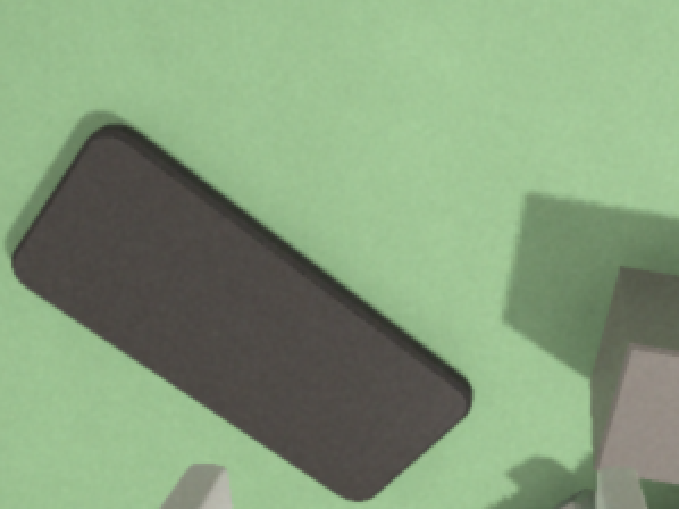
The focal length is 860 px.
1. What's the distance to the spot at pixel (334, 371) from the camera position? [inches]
roughly 12.0 in
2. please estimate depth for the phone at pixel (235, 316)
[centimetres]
roughly 30.3 cm
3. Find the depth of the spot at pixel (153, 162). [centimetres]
roughly 28.2 cm
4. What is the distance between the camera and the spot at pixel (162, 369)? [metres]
roughly 0.321 m
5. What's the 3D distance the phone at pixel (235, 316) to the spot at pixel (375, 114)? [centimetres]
roughly 8.7 cm
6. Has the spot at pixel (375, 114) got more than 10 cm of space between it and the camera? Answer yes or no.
yes
